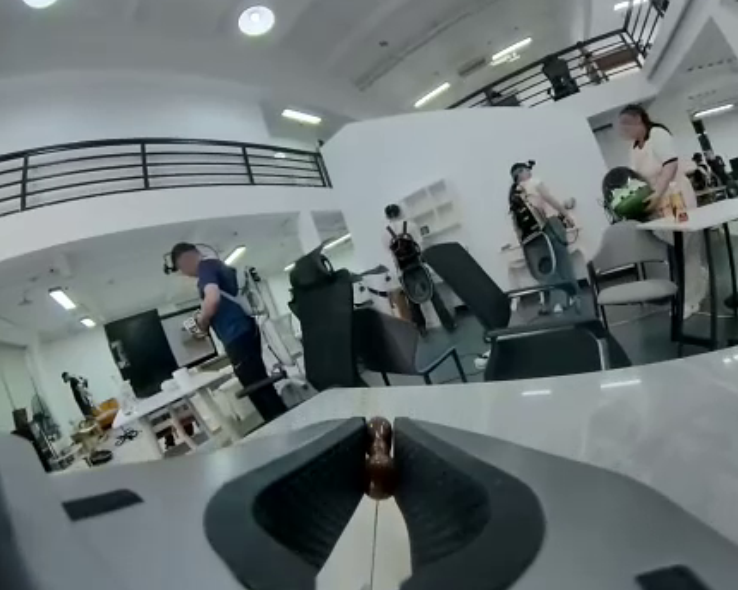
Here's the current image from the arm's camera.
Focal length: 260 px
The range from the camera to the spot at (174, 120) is 292 centimetres.
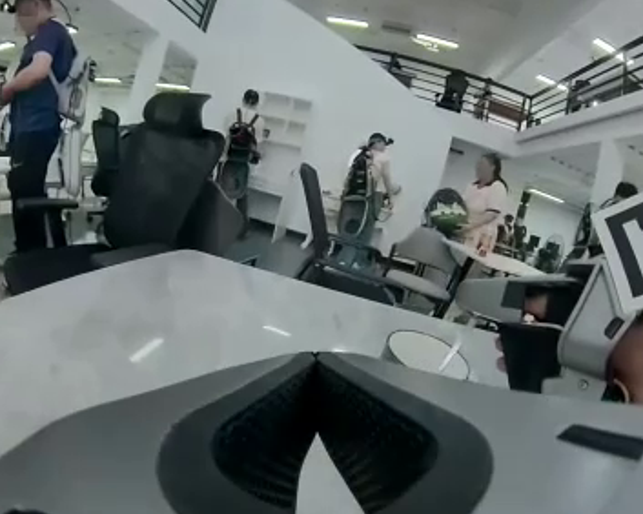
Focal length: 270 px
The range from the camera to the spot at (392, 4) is 490 centimetres.
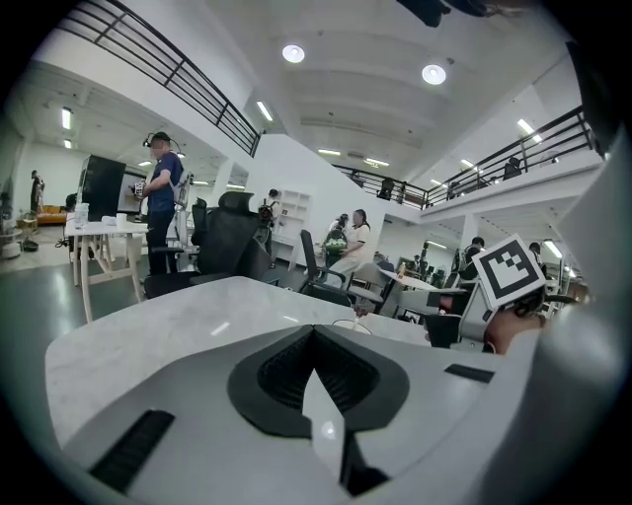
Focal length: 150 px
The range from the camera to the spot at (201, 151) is 266 centimetres.
